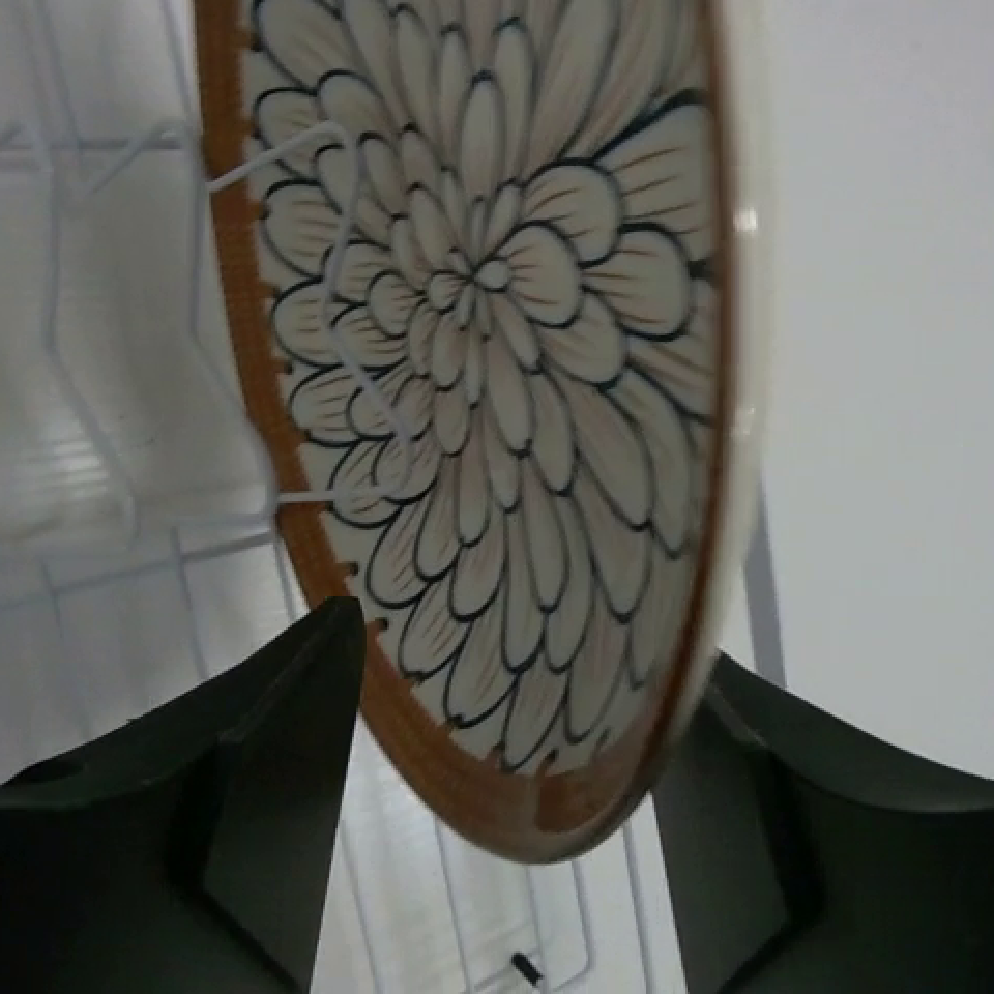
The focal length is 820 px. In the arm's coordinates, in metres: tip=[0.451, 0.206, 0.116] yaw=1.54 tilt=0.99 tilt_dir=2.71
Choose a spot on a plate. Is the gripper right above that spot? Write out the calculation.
Plate: pixel (539, 456)
Going straight down, the gripper lands at: (490, 624)
Error right in the image ≈ -0.006 m (measured in the arm's xy plane; from this camera angle, the point appears right of the landing spot)
Error up in the image ≈ 0.029 m
Image right, in the arm's axes = (cos(yaw), sin(yaw)) = (cos(1.54), sin(1.54)) = (0.031, 1.000)
Image up, in the arm's axes = (-sin(yaw), cos(yaw)) = (-1.000, 0.031)
Move = error right × image right + error up × image up = -0.006 × (0.031, 1.000) + 0.029 × (-1.000, 0.031) = (-0.029, -0.005) m
New position = tip + move = (0.451, 0.206) + (-0.029, -0.005) = (0.422, 0.201) m
Distance to move = √((-0.029)² + (-0.005)²) = 0.029 m
Lined up (within 0.02 m)? 0.029 ≥ 0.02, so no
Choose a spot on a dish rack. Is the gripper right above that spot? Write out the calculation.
Dish rack: pixel (56, 553)
Going straight down, the gripper lands at: (490, 624)
Error right in the image ≈ -0.064 m
Error up in the image ≈ 0.011 m
Image right, in the arm's axes = (cos(yaw), sin(yaw)) = (cos(1.54), sin(1.54)) = (0.031, 1.000)
Image up, in the arm's axes = (-sin(yaw), cos(yaw)) = (-1.000, 0.031)
Move = error right × image right + error up × image up = -0.064 × (0.031, 1.000) + 0.011 × (-1.000, 0.031) = (-0.013, -0.064) m
New position = tip + move = (0.451, 0.206) + (-0.013, -0.064) = (0.438, 0.142) m
Distance to move = √((-0.013)² + (-0.064)²) = 0.065 m
Lined up (within 0.02 m)? 0.065 ≥ 0.02, so no
